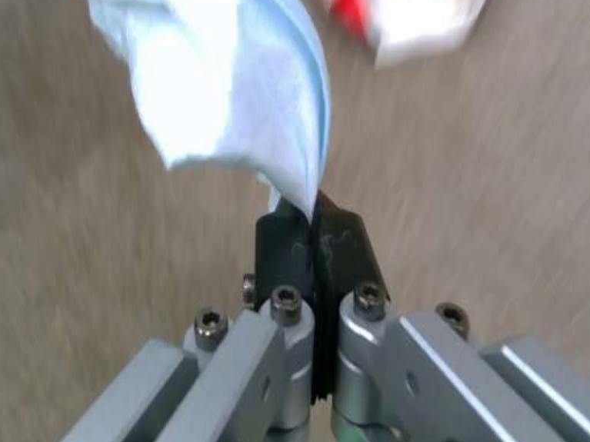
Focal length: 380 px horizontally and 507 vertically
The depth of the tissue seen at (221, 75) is 110 mm.
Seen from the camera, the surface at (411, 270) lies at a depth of 289 mm.
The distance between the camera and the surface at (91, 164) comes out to 345 mm.
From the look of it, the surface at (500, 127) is 313 mm from the camera.
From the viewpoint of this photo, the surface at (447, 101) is 323 mm away.
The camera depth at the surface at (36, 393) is 291 mm.
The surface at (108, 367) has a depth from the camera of 292 mm.
